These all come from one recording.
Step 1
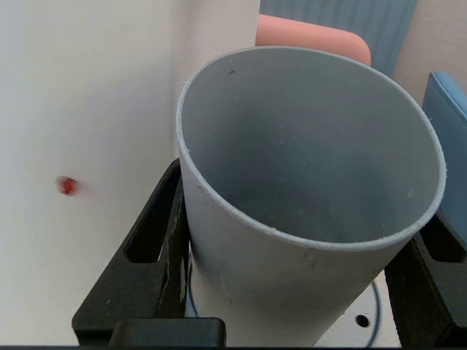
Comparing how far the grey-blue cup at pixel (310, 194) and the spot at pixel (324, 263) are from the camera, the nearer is the spot at pixel (324, 263).
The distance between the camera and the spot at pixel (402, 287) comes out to 0.10m.
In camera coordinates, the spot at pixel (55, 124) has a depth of 0.13m.
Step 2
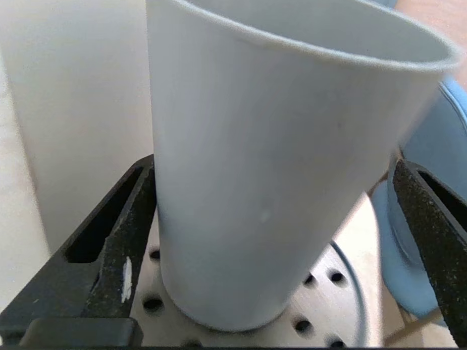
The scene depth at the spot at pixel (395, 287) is 0.86m.
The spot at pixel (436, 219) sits 0.09m from the camera.
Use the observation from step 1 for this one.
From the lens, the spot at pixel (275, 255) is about 0.08m away.
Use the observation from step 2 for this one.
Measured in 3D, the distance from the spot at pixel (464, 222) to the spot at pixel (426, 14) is 1.19m.
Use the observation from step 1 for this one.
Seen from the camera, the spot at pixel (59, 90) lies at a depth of 0.13m.
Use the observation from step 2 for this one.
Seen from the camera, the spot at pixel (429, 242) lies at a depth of 0.10m.
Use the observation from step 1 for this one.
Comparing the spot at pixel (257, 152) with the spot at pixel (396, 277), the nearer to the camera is the spot at pixel (396, 277).
